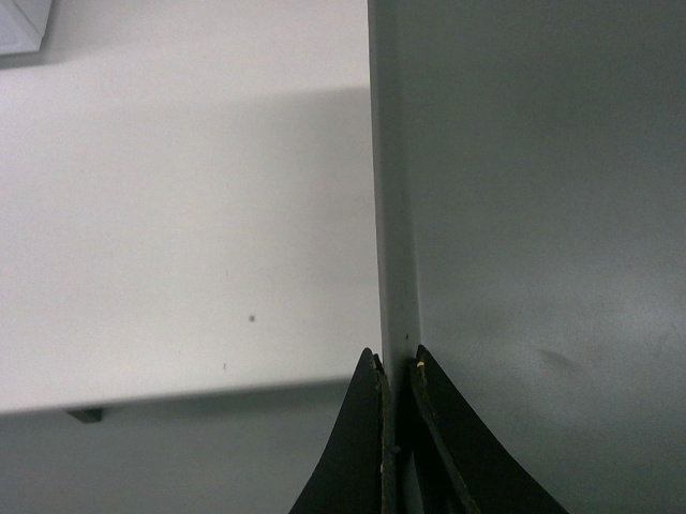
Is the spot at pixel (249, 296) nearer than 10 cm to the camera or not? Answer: No.
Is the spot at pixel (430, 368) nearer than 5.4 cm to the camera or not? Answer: No.
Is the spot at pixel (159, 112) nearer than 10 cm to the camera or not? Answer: No.
